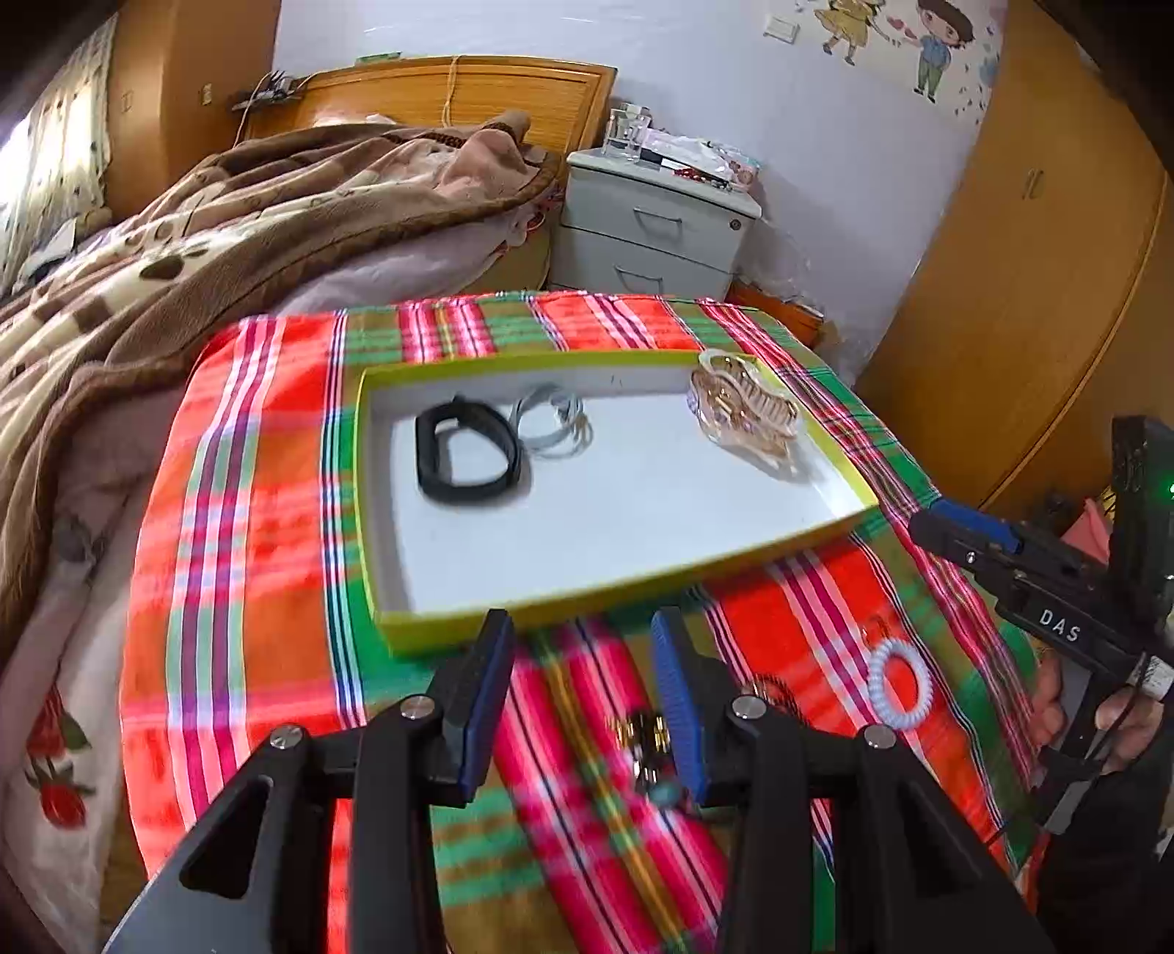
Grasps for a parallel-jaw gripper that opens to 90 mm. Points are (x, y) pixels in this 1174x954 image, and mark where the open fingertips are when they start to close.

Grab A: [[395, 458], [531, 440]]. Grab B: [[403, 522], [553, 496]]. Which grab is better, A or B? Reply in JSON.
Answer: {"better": "A", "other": "slips"}

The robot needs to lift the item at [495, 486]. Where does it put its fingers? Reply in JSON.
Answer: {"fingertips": [[395, 452], [539, 454]]}

